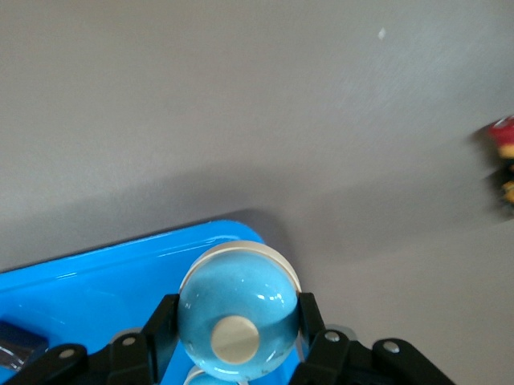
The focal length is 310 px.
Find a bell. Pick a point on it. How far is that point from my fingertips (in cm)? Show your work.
Where the fingertips would meet: pixel (238, 306), depth ≈ 16.4 cm
Bell: pixel (237, 308), depth ≈ 13.0 cm
Forward = object depth − fingertip depth = 13.0 − 16.4 = -3.4 cm
Right of the fingertips ≈ 0.2 cm
Down from the fingertips ≈ -1.1 cm
Straight-line distance = √(forward² + right² + down²) = √((-3.4)² + 0.2² + (-1.1)²) = 3.6 cm
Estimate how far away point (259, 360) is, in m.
0.133
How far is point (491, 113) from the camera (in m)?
0.239
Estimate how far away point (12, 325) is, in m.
0.316
